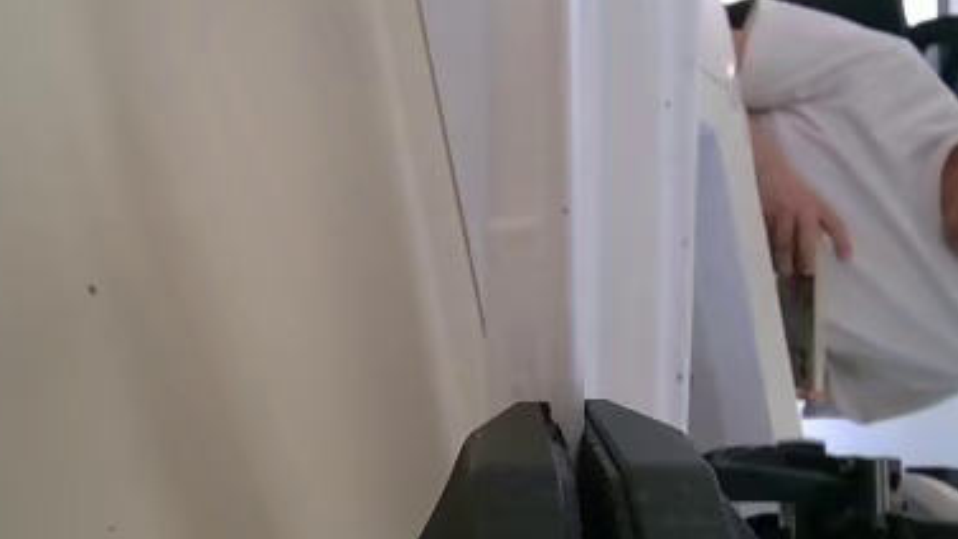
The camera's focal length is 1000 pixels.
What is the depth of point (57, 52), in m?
0.163
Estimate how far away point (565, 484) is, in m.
0.079
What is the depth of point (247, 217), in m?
0.201
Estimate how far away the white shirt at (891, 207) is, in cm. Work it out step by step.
True size ≈ 40.2 cm
Edges: (837, 18), (947, 399)
Size in the image = √((947 - 837)² + (399 - 18)²) = 397 px
Depth = focal length × true size / size in the image = 1000 × 40.2 / 397 = 101.3 cm
